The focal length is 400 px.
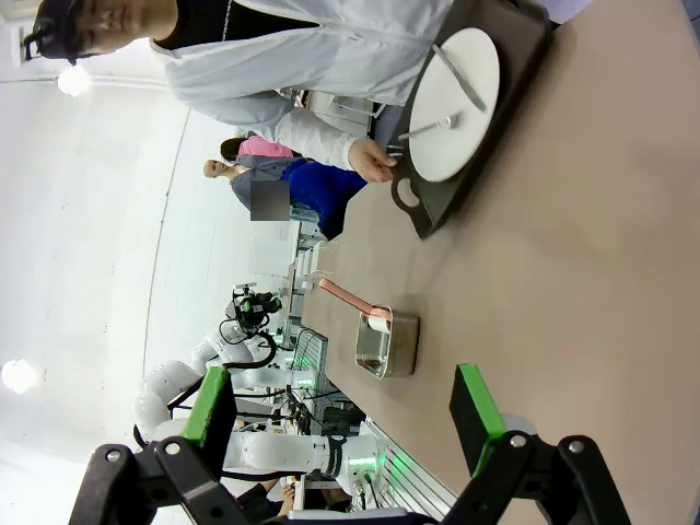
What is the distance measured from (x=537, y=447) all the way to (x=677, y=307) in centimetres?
24.2

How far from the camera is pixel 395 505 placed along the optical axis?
0.926 meters

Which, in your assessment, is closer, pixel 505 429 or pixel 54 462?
pixel 505 429

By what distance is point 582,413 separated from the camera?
1.004 feet

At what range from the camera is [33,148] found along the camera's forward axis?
3.497m

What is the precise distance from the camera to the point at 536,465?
3.68 inches

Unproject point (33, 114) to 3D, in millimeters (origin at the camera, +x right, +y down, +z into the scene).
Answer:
(-3887, -1902, 3460)

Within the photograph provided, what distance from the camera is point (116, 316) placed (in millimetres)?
3933

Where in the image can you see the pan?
(388, 345)

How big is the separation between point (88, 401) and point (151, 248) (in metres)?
2.029

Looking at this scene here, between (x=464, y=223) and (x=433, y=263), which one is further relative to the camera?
(x=433, y=263)

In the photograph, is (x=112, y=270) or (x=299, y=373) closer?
(x=299, y=373)

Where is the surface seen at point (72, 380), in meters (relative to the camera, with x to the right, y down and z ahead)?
(-3.280, 1.300, 3.748)

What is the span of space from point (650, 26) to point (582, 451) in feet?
1.321

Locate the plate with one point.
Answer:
[458, 104]

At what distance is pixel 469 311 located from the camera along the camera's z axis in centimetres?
53.1

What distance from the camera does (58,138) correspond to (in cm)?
360.5

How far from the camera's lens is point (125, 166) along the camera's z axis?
390.4 cm

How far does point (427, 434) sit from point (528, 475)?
526mm
